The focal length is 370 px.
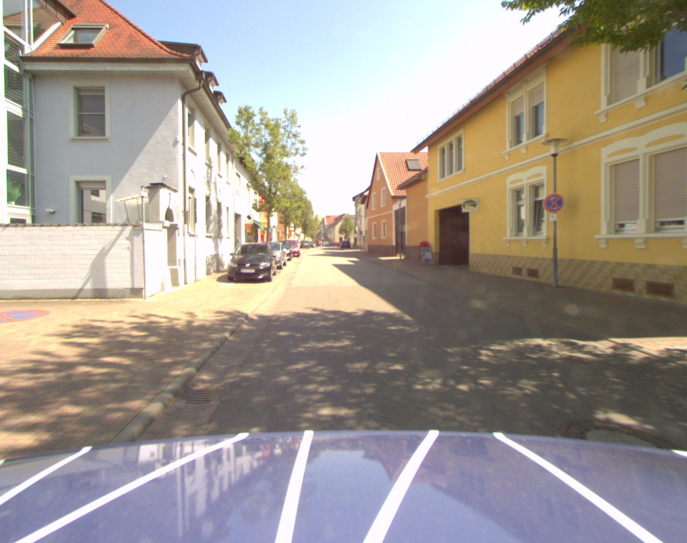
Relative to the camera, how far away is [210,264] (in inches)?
632

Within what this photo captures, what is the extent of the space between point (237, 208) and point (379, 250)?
17.6 meters

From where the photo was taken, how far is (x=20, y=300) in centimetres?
866

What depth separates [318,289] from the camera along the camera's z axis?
486 inches

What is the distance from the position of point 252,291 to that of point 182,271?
253cm

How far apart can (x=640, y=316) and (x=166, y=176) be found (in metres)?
12.8

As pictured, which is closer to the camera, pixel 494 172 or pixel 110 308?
pixel 110 308

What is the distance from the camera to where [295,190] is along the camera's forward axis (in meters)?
29.3

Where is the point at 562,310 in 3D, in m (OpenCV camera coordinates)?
(4.70, 0.83, 8.61)

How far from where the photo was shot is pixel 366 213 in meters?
45.8

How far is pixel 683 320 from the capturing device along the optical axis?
294 inches

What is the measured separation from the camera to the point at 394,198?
32.6 m

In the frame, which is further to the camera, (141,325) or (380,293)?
(380,293)

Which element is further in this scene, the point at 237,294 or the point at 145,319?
the point at 237,294

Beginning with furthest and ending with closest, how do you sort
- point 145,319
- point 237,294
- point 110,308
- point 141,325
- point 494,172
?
point 494,172, point 237,294, point 110,308, point 145,319, point 141,325

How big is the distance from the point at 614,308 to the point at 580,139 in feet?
17.0

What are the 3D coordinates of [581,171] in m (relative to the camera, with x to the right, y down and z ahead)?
(6.75, -2.90, 11.15)

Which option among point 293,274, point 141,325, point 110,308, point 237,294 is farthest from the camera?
point 293,274

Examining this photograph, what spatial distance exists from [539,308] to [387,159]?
29201 millimetres

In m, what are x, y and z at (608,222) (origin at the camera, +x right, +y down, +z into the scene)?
(6.91, -1.32, 10.38)

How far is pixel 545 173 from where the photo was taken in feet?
41.4

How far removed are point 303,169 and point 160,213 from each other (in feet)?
30.8

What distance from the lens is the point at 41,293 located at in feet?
28.7
